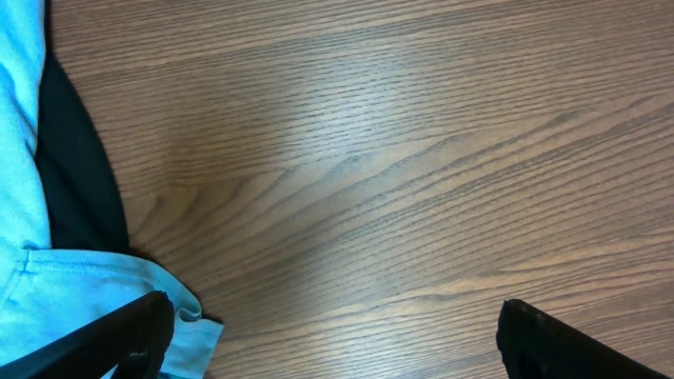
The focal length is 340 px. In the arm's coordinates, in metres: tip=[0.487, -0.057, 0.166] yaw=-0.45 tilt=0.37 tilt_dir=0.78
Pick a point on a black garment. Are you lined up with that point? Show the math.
Black garment: pixel (85, 208)
Spot straight below the gripper: (308, 211)
Gap right in the image: about -0.152 m
Gap up in the image: about 0.005 m
Image right, in the arm's axes = (cos(yaw), sin(yaw)) = (cos(-0.45), sin(-0.45)) = (0.900, -0.435)
Image up, in the arm's axes = (-sin(yaw), cos(yaw)) = (0.435, 0.900)
Move = gap right * image right + gap up * image up = -0.152 * (0.900, -0.435) + 0.005 * (0.435, 0.900) = (-0.135, 0.071) m
New position = tip + move = (0.487, -0.057) + (-0.135, 0.071) = (0.352, 0.014) m
Distance to move = sqrt((-0.135)^2 + 0.071^2) = 0.153 m
Lined up (within 0.02 m)? 0.153 >= 0.02, so no
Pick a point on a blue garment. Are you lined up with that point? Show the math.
Blue garment: pixel (64, 285)
Spot straight below the gripper: (308, 211)
Gap right in the image: about -0.160 m
Gap up in the image: about -0.044 m
Image right, in the arm's axes = (cos(yaw), sin(yaw)) = (cos(-0.45), sin(-0.45)) = (0.900, -0.435)
Image up, in the arm's axes = (-sin(yaw), cos(yaw)) = (0.435, 0.900)
Move = gap right * image right + gap up * image up = -0.160 * (0.900, -0.435) + (-0.044) * (0.435, 0.900) = (-0.163, 0.030) m
New position = tip + move = (0.487, -0.057) + (-0.163, 0.030) = (0.324, -0.027) m
Distance to move = sqrt((-0.163)^2 + 0.030^2) = 0.166 m
Lined up (within 0.02 m)? 0.166 >= 0.02, so no
